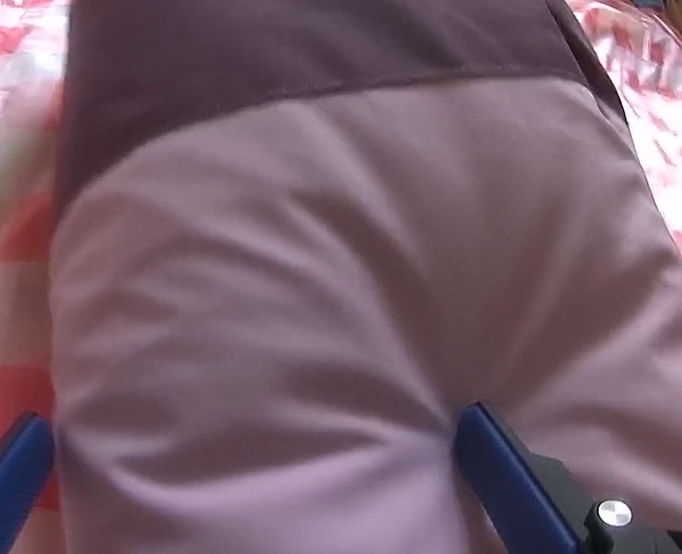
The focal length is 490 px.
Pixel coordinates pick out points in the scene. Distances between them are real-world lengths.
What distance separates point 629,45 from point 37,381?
3.506 ft

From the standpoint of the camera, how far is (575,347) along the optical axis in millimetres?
128

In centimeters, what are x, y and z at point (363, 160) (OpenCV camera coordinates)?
(0.6, -3.0, 12.7)

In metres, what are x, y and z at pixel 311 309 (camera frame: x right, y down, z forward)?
(-0.007, 0.007, 0.113)

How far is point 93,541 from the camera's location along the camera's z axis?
0.093m

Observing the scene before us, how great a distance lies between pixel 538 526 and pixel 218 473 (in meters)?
0.068

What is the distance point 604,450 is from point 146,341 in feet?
0.406

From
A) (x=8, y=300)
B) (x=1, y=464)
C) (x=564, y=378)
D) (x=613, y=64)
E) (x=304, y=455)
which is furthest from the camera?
(x=613, y=64)

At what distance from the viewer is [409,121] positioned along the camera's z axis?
5.25 inches

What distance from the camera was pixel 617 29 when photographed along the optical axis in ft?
2.557

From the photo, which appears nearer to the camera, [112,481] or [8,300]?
[112,481]

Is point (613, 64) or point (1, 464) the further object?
point (613, 64)

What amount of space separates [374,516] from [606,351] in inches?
3.13

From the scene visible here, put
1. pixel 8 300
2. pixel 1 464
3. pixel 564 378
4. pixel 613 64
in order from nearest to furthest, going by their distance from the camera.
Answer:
pixel 1 464 → pixel 564 378 → pixel 8 300 → pixel 613 64

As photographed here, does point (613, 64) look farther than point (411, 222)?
Yes

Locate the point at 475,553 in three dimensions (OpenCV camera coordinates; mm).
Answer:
(36, 66, 104)

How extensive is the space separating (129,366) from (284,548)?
0.054 meters

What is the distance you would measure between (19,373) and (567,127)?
0.229 metres

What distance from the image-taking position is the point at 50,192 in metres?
0.237

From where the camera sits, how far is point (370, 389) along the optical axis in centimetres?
11.3

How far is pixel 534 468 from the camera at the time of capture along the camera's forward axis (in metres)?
0.093

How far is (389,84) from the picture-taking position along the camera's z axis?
0.449 ft

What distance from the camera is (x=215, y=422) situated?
0.332 ft
